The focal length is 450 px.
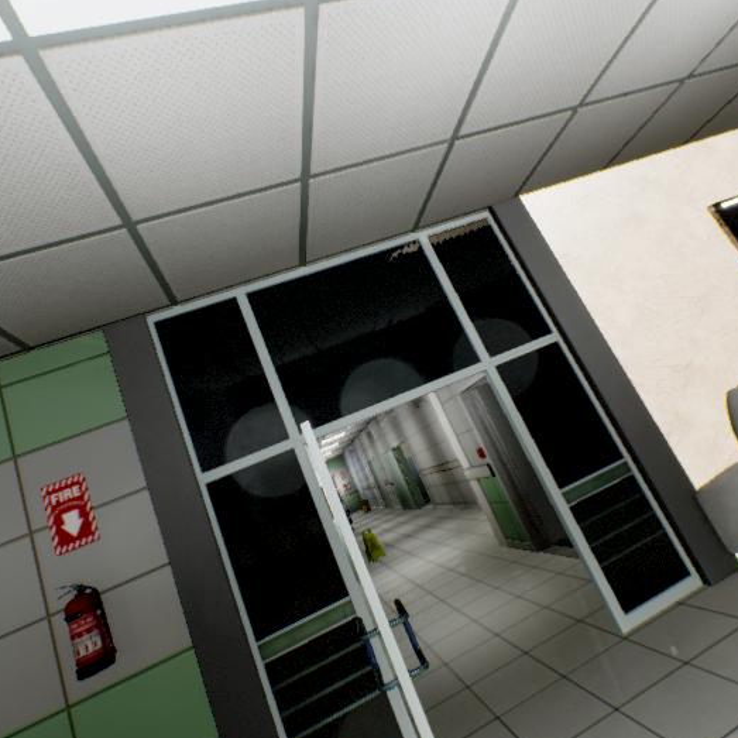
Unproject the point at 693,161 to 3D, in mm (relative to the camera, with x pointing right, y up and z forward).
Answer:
(3213, 2067, 4539)

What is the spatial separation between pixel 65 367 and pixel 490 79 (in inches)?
129

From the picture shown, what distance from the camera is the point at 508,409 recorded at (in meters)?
3.51

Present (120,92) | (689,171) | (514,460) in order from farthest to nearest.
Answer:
(514,460), (689,171), (120,92)

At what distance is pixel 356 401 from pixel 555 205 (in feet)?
8.49

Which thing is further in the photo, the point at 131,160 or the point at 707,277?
the point at 707,277

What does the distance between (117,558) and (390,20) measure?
10.7 ft

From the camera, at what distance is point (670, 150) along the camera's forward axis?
4538 mm

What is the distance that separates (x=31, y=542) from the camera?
2751 millimetres

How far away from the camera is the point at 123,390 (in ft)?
10.1

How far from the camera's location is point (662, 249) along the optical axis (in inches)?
163

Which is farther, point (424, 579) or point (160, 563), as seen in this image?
point (424, 579)

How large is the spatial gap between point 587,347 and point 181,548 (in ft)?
10.9

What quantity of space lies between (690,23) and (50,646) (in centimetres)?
534

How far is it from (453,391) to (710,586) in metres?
3.36

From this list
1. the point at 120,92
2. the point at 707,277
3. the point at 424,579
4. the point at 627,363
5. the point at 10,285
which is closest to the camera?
the point at 120,92

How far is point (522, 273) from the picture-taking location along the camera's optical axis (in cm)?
390

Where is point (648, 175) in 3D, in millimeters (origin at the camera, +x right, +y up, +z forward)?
(2684, 1870, 4392)

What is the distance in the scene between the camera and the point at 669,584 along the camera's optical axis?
336 centimetres

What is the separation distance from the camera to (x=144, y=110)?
1.77 meters

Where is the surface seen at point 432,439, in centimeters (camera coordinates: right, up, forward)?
(155, -172, 1131)

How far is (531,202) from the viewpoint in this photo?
407cm
